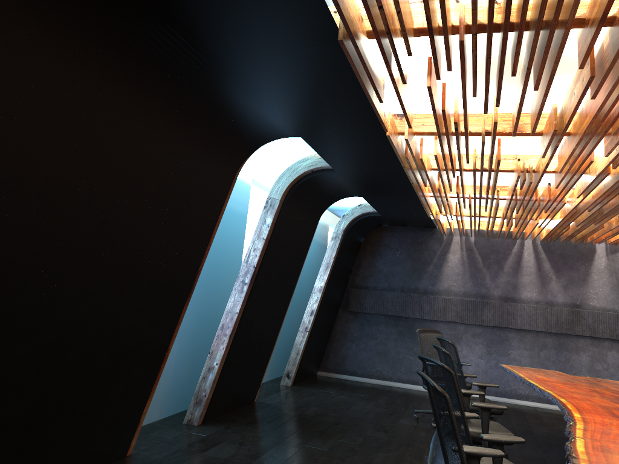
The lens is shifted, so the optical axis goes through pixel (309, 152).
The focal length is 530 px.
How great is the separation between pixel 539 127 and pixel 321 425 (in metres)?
4.58

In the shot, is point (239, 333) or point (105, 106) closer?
point (105, 106)

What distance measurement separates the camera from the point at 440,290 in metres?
10.4

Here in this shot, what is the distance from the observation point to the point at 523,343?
31.8ft

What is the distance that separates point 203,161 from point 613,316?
27.6ft

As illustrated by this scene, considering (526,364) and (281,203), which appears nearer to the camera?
(281,203)

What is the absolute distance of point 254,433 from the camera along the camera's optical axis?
5.96 m

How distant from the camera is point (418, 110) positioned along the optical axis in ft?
18.5

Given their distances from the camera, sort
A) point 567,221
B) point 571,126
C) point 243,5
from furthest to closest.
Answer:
point 567,221 → point 571,126 → point 243,5

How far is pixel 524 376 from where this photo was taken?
6694 millimetres

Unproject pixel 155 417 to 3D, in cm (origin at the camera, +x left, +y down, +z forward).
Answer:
(177, 303, 607)

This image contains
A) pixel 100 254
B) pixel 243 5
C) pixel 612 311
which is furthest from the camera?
pixel 612 311

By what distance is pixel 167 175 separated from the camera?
4.20m

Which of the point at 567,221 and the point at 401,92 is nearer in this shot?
the point at 401,92

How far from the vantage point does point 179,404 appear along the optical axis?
6.57 meters

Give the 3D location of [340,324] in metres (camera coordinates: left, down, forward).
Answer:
(-0.62, 3.48, 10.74)

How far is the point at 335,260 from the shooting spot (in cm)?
955

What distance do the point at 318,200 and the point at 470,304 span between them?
14.8 feet

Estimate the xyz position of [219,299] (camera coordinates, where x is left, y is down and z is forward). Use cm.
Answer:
(128, 211, 757)

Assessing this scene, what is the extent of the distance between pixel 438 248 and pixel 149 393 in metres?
7.02

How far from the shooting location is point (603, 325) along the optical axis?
940 cm

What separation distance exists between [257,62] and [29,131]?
1.43 m

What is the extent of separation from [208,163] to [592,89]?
10.0ft
